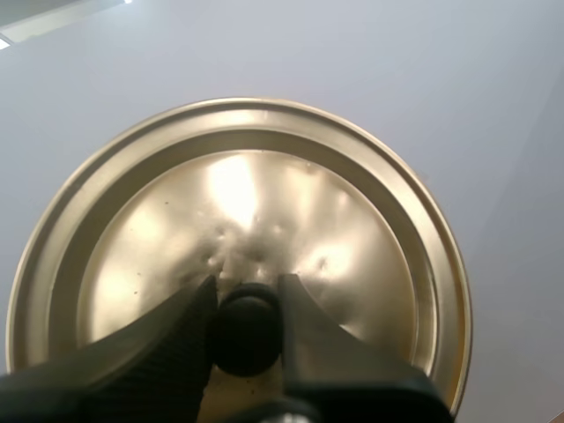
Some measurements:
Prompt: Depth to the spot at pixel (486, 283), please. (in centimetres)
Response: 49.2 cm

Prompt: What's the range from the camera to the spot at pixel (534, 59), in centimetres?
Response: 46.9 cm

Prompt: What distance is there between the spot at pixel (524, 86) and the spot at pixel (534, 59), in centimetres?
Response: 3.9 cm

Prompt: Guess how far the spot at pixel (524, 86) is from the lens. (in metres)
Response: 0.470 m

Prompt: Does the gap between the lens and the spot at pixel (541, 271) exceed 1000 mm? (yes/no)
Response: no

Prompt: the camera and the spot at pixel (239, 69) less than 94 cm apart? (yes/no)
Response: yes

